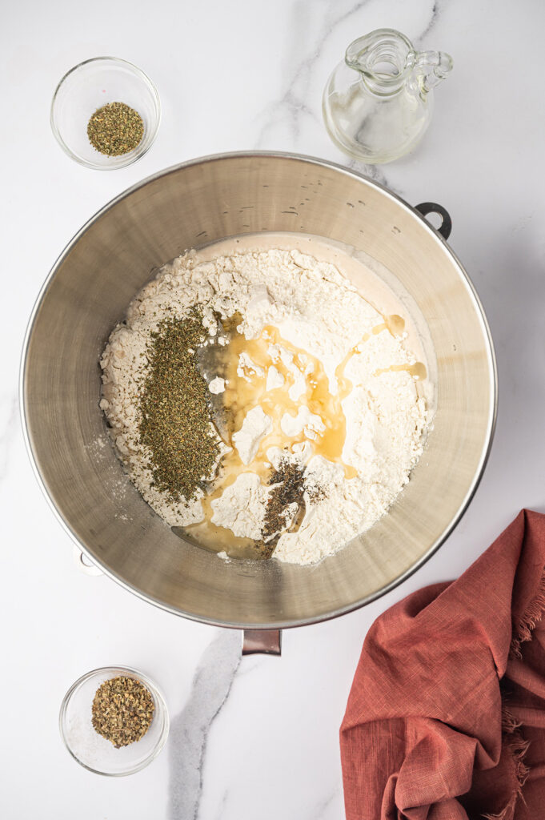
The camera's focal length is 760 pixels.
1. What's the as-the-crow-flies distance from the glass oil pitcher near (382, 96) to the small glass bowl near (93, 98) (meters)?
They're about 0.17 m apart.
2. Depth of the glass oil pitcher from the viewer (meters)?
About 0.39 m from the camera.
3. Is the gap between the camera and the pizza dough ingredients smaller than 0.2 m? Yes or no?
No.
